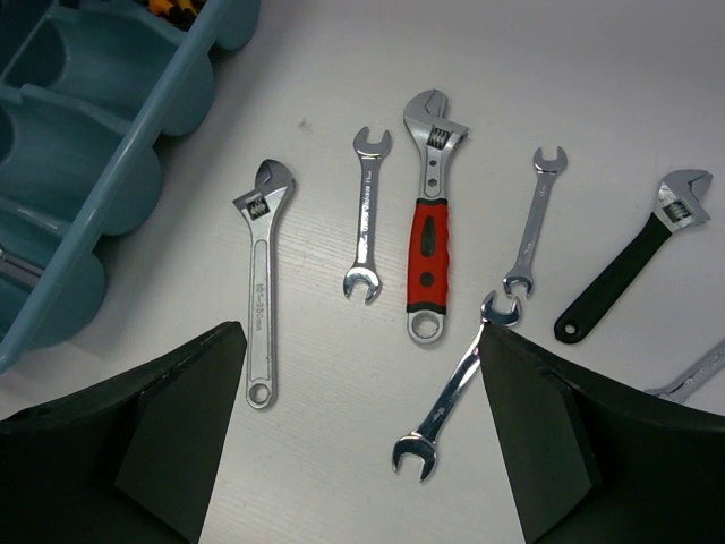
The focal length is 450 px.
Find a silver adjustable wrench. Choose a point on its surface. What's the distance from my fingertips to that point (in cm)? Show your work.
Where the fingertips would meet: at (358, 332), depth ≈ 14.9 cm
Silver adjustable wrench: at (261, 206), depth ≈ 44.2 cm
Forward = object depth - fingertip depth = 44.2 - 14.9 = 29.3 cm
Right of the fingertips ≈ -9.7 cm
Down from the fingertips ≈ -8.3 cm
Total distance = sqrt(forward^2 + right^2 + down^2) = sqrt(29.3^2 + (-9.7)^2 + (-8.3)^2) = 32.0 cm
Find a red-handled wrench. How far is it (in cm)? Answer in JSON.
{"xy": [436, 135], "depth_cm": 42.7}
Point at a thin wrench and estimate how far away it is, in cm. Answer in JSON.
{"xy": [549, 170], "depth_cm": 40.3}
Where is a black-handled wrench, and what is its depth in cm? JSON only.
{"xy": [677, 210], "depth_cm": 36.4}
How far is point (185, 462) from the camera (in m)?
0.102
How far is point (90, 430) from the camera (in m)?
0.067
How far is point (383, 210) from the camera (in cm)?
42.6
